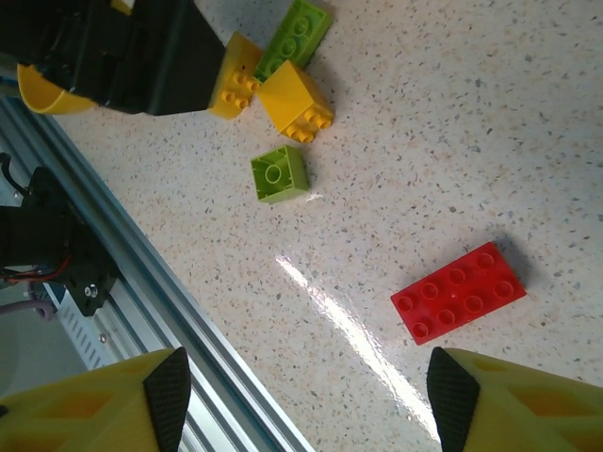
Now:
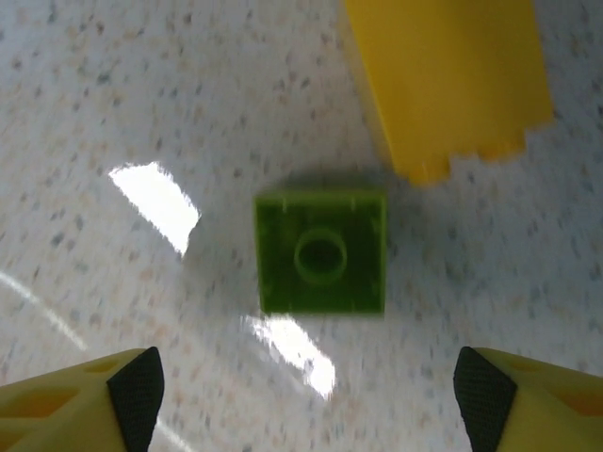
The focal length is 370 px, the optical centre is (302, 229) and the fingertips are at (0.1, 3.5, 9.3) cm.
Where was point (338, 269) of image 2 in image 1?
[279, 176]
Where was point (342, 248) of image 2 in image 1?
[279, 169]
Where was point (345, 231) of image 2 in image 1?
[279, 163]
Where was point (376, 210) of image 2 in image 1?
[284, 151]
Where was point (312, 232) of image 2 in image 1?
[269, 167]
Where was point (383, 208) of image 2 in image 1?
[286, 149]
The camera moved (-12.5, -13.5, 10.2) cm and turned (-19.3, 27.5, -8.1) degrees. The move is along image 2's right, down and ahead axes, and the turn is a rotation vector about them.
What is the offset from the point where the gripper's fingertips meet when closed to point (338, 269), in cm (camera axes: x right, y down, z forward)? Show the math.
In image 1: (279, 176)
Lens distortion: small
Corrected for the turn = (279, 176) rotated by (19.3, -27.5, 8.1) degrees = (83, -7)
Shift in y = -7 - 269 = -276 px
Pixels from centre = -7 - 229 = -236 px
Depth = (focal length · move down - pixels from centre · move ahead) / shift = (370 · (-13.5) - (-236) · 10.2) / (-276) = (-4995 - (-2407.2)) / (-276) = -2587.8 / (-276) = 9.4 cm
Right of the camera = (x - centre x) · depth / focal length = (338 - 302) · 9.4 / 370 = 0.9 cm
Down from the camera = (y - centre y) · depth / focal length = (269 - 229) · 9.4 / 370 = 1.0 cm
From the fingertips = (right, down, depth) - fingertips = (0.9, 1.0, 9.4) - (0.1, 3.5, 9.3) = (0.8, -2.5, 0.1) cm
Would the fingertips close on that exact spot? no
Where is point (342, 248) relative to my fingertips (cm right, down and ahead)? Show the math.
In image 1: (279, 169)
Lens distortion: small
Corrected for the turn = (279, 169) rotated by (19.3, -27.5, 8.1) degrees = (83, -17)
Shift in y = -17 - 248 = -265 px
Pixels from centre = -17 - 229 = -246 px
Depth = (focal length · move down - pixels from centre · move ahead) / shift = (370 · (-13.5) - (-246) · 10.2) / (-265) = (-4995 - (-2509.2)) / (-265) = -2485.8 / (-265) = 9.4 cm
Right of the camera = (x - centre x) · depth / focal length = (342 - 302) · 9.4 / 370 = 1.0 cm
Down from the camera = (y - centre y) · depth / focal length = (248 - 229) · 9.4 / 370 = 0.5 cm
From the fingertips = (right, down, depth) - fingertips = (1.0, 0.5, 9.4) - (0.1, 3.5, 9.3) = (0.9, -3.0, 0.1) cm
Would the fingertips close on that exact spot? no
